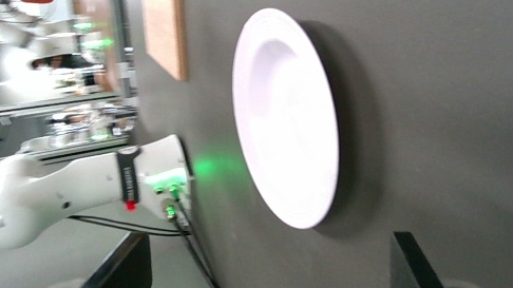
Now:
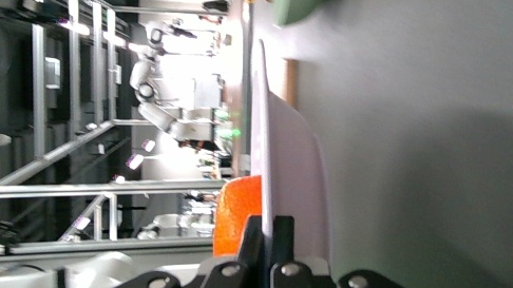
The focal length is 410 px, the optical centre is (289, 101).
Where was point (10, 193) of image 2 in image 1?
out of view
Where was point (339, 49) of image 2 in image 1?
out of view
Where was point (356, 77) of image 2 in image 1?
out of view
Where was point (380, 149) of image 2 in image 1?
hidden
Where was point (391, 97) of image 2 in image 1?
out of view
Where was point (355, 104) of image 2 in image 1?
out of view
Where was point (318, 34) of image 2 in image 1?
out of view
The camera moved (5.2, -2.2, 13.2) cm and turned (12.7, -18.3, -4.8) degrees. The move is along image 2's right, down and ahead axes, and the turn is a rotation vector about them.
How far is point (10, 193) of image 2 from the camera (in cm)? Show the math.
Same point in image 1: out of view, so can't triangulate
Estimated depth: about 189.0 cm
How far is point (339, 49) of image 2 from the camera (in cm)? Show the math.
Same point in image 1: out of view, so can't triangulate
Estimated depth: about 44.9 cm
